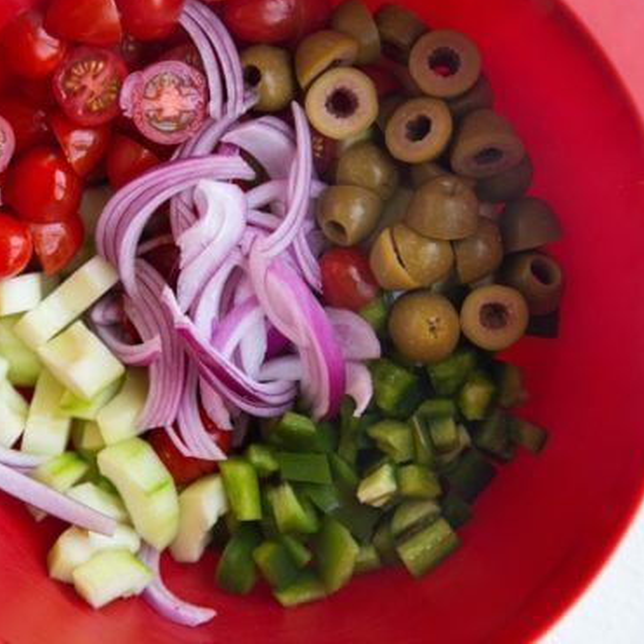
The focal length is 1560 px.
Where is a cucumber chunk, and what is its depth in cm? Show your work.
Position in the image: (143, 490)
Endpoints: (118, 443), (170, 542)
Size in the image = sqrt((170 - 118)**2 + (542 - 443)**2) = 112 px
Physical size ~ 3.2 cm
Distance from the camera = focal length * physical size / size in the image = 1560 * 3.2 / 112 = 44.6 cm
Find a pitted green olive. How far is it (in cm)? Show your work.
Position in the image: (408, 259)
Endpoints: (368, 257), (453, 261)
Size in the image = sqrt((453 - 368)**2 + (261 - 257)**2) = 85 px
Physical size ~ 2.4 cm
Distance from the camera = focal length * physical size / size in the image = 1560 * 2.4 / 85 = 44.0 cm
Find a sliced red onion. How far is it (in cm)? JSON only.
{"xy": [28, 488], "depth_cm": 44.5}
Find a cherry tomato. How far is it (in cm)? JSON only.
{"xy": [276, 7], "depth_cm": 44.0}
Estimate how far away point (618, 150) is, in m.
0.411
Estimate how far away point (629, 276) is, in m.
0.419
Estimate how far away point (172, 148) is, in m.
0.460
